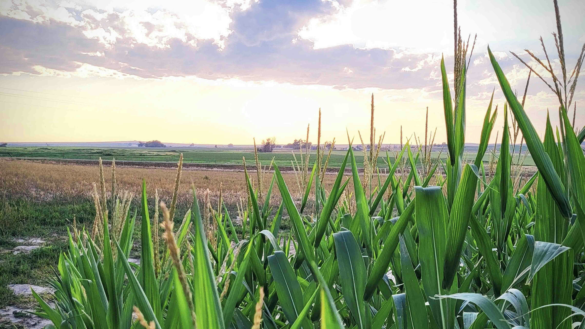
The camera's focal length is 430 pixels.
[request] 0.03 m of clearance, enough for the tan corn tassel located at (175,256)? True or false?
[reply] True.
